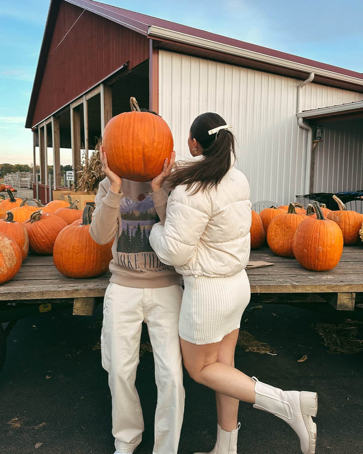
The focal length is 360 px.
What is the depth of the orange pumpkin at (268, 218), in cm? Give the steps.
Edges: (285, 211), (265, 236)
Actual span: about 32.4 cm
Span in pixels = sqrt((285 - 265)^2 + (236 - 211)^2) = 32 px
Depth = focal length * actual span / span in pixels = 360 * 32.4 / 32 = 364.5 cm
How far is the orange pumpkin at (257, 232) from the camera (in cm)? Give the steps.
Edges: (253, 210), (255, 249)
Actual span: about 36.6 cm
Span in pixels = sqrt((255 - 253)^2 + (249 - 210)^2) = 39 px
Depth = focal length * actual span / span in pixels = 360 * 36.6 / 39 = 337.8 cm
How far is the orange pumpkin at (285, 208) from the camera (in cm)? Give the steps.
Edges: (277, 206), (306, 210)
Actual span: about 31.5 cm
Span in pixels = sqrt((306 - 277)^2 + (210 - 206)^2) = 29 px
Depth = focal length * actual span / span in pixels = 360 * 31.5 / 29 = 391.0 cm
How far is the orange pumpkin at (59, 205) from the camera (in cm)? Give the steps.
Edges: (46, 209), (69, 200)
Actual span: about 30.4 cm
Span in pixels = sqrt((69 - 46)^2 + (209 - 200)^2) = 25 px
Depth = focal length * actual span / span in pixels = 360 * 30.4 / 25 = 437.8 cm
